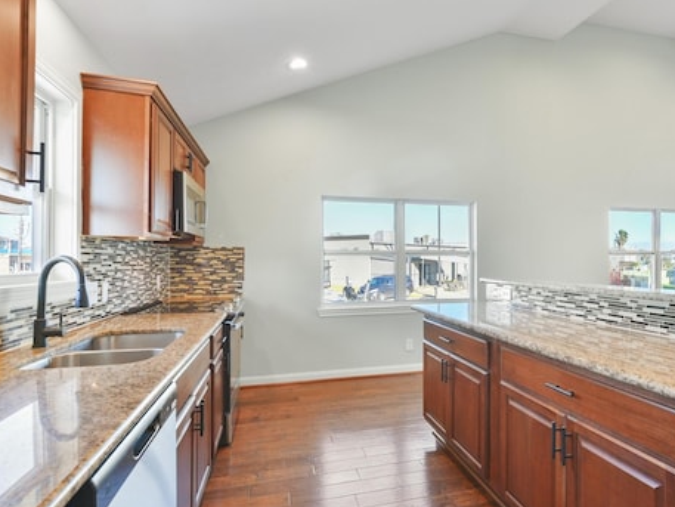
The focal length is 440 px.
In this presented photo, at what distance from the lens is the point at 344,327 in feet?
14.7

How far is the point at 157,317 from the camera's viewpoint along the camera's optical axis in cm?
286

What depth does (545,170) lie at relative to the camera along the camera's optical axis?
483 cm

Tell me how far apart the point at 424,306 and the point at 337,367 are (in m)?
1.81

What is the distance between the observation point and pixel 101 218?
243 cm

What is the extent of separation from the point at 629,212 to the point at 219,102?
4.86 metres

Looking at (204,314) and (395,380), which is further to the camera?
(395,380)

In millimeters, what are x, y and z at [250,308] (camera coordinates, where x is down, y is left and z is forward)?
(535, 824, 4378)

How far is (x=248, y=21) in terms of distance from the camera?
8.94ft

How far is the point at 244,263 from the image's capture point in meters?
4.36

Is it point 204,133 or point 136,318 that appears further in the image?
point 204,133

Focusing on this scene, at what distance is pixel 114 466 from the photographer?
3.23 feet

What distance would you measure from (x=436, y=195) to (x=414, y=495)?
10.2 ft

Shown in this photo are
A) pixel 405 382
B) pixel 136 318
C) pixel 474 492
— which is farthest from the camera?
pixel 405 382

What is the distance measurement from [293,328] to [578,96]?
13.8ft

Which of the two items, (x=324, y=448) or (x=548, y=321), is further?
(x=324, y=448)

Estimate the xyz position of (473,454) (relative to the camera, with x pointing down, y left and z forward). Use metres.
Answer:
(1.05, -0.72, 2.21)

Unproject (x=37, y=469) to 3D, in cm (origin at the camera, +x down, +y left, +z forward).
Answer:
(38, 52, 83)

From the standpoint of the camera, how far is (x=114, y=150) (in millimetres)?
2455

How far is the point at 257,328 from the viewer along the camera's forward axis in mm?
4358

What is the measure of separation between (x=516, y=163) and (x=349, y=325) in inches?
102

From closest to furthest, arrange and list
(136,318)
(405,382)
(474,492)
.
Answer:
1. (474,492)
2. (136,318)
3. (405,382)

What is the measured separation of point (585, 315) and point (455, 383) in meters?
0.80
